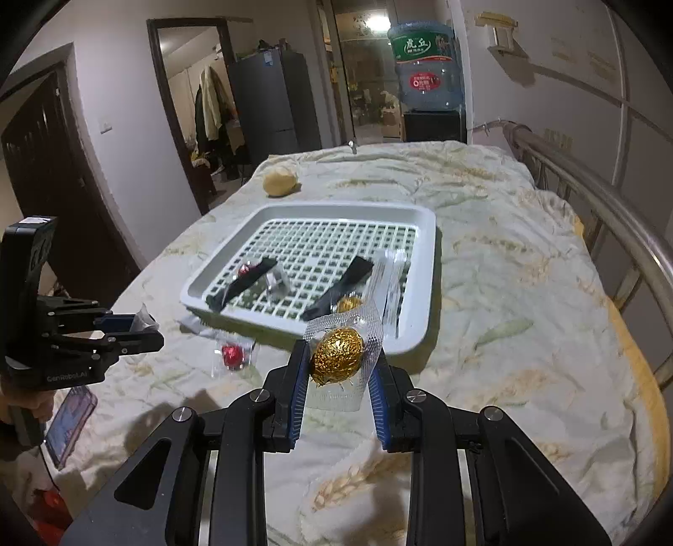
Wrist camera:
- How far into the scene is pixel (347, 215), counting from the camera? Tell me briefly.
- Approximately 16.3 in.
- How far into the scene is pixel (384, 131), counting from the camera? Tell me briefly.
- Approximately 97.6 in.
- How far into the scene is pixel (335, 498), counting from the camera? Tell me briefly.
- Approximately 5.6 in.
